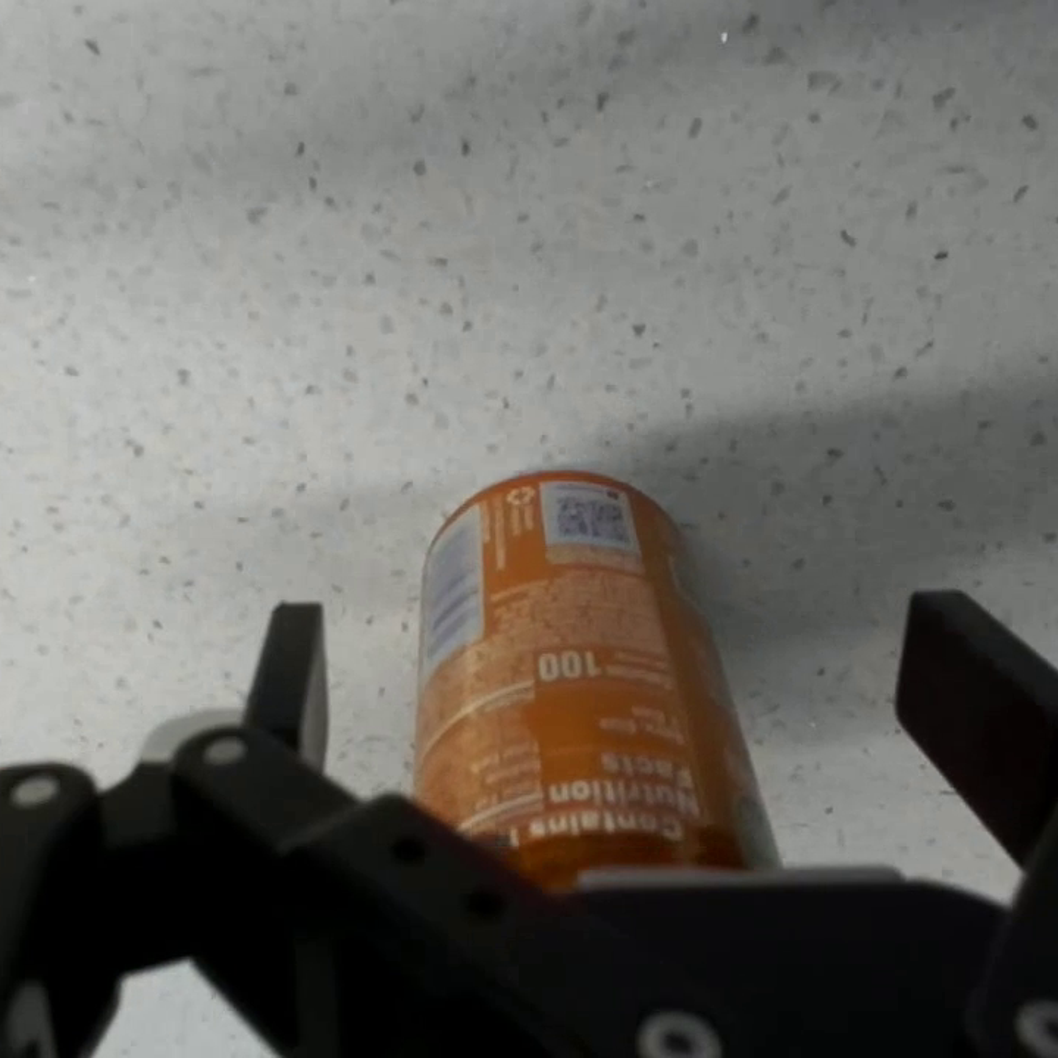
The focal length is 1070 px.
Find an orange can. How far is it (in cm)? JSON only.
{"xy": [581, 751], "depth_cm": 15.4}
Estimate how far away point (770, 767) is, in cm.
26.7
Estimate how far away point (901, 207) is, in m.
0.188
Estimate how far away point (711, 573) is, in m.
0.234
